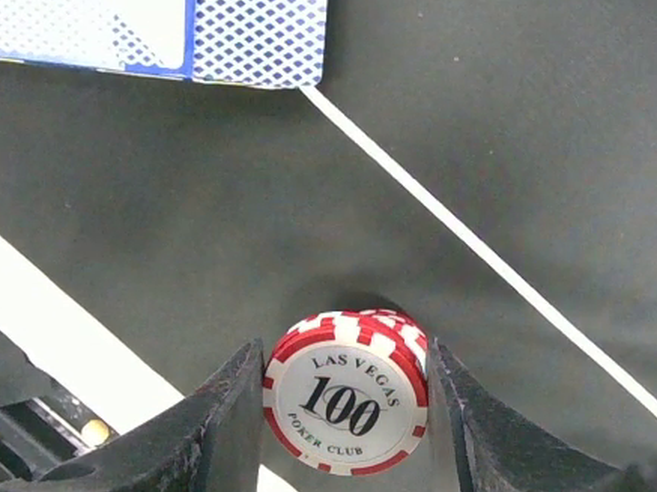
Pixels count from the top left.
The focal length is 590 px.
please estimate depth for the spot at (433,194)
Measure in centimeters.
~20.0 centimeters
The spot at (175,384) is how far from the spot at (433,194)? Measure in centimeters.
~12.6 centimeters
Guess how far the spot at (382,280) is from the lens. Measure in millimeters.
~210 millimeters
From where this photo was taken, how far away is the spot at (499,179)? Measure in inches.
~7.7 inches
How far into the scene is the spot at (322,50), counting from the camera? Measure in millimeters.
~180 millimeters
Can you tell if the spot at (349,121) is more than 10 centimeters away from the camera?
yes
